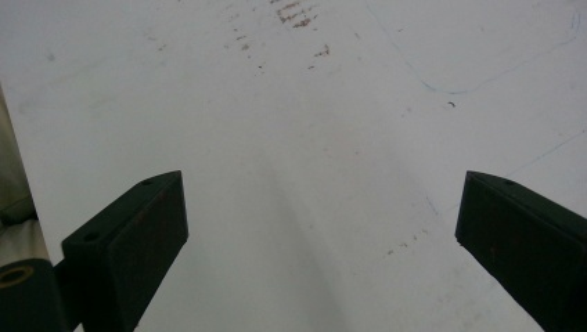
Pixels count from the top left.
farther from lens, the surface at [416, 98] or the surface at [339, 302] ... the surface at [416, 98]
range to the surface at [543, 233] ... 6.7 cm
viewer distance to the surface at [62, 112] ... 22.4 cm
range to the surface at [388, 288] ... 19.6 cm
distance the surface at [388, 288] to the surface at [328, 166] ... 9.1 cm
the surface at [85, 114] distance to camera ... 22.5 cm
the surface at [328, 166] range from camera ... 22.0 cm
